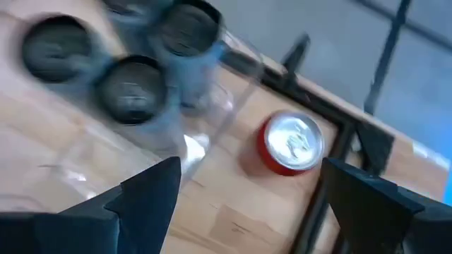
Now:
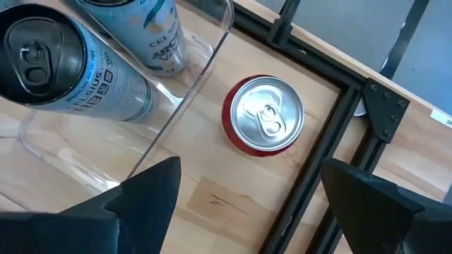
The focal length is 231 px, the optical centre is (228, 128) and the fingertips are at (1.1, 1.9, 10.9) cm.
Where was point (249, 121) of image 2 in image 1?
[280, 146]
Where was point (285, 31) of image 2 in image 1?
[293, 80]
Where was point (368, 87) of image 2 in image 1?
[361, 126]
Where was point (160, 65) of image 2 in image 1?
[195, 104]
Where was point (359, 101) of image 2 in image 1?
[355, 137]
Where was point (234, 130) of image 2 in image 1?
[269, 152]
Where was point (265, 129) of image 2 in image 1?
[294, 151]
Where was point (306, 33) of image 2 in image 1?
[307, 81]
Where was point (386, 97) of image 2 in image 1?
[377, 134]
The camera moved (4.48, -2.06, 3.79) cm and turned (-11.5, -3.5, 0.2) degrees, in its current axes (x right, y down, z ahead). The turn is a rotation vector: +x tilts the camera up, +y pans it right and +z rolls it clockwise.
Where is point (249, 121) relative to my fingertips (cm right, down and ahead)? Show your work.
Match in image 1: (280, 146)
Lens distortion: small
Corrected for the turn = (280, 146) rotated by (11.5, 3.5, -0.2) degrees = (295, 99)
Parallax in x = 295 − 249 = 46 px
Pixels from centre = 295 − 228 = 67 px
Depth = (focal length × move right − pixels from centre × move ahead) / parallax = (231 × 4.48 − 67 × 3.79) / 46 = (1034.88 − 253.93) / 46 = 780.95 / 46 = 17.0 cm
Right of the camera = (x − centre x) × depth / focal length = (249 − 228) × 17.0 / 231 = 1.5 cm
Down from the camera = (y − centre y) × depth / focal length = (121 − 128) × 17.0 / 231 = -0.5 cm
From the fingertips = (right, down, depth) − fingertips = (1.5, -0.5, 17.0) − (1.1, 1.9, 10.9) = (0.4, -2.4, 6.1) cm
If I closed now, would that point be between the fingertips? no
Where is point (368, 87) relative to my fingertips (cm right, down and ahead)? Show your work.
Match in image 1: (361, 126)
Lens distortion: small
Corrected for the turn = (361, 126) rotated by (11.5, 3.5, -0.2) degrees = (384, 77)
Parallax in x = 384 − 368 = 16 px
Pixels from centre = 384 − 228 = 156 px
Depth = (focal length × move right − pixels from centre × move ahead) / parallax = (231 × 4.48 − 156 × 3.79) / 16 = (1034.88 − 591.24) / 16 = 443.64 / 16 = 27.7 cm
Right of the camera ≈ 16.9 cm
Down from the camera ≈ -5.1 cm
From the fingertips = (right, down, depth) − fingertips = (16.9, -5.1, 27.7) − (1.1, 1.9, 10.9) = (15.8, -7.0, 16.8) cm
If I closed now, would that point be between the fingertips? no
